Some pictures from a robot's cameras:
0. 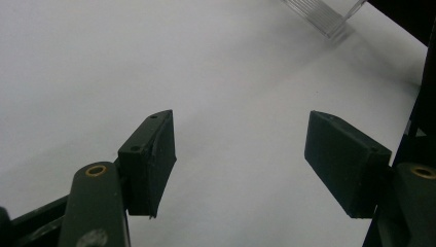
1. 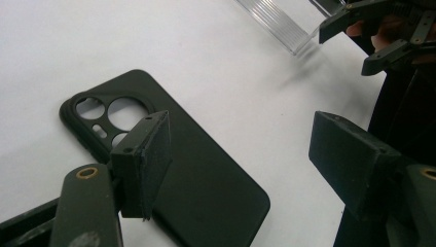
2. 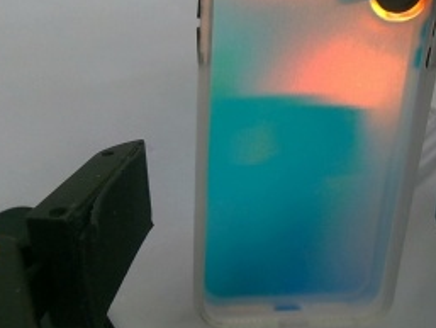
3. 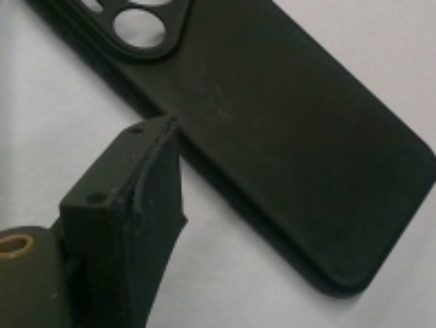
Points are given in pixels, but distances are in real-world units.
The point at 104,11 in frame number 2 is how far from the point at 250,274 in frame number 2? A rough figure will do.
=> 24 centimetres.
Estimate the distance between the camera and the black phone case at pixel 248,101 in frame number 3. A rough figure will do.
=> 17 centimetres.
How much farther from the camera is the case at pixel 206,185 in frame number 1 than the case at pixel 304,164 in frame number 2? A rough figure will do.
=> 5 centimetres.
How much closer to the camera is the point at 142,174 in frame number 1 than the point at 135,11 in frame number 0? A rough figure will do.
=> 17 centimetres.
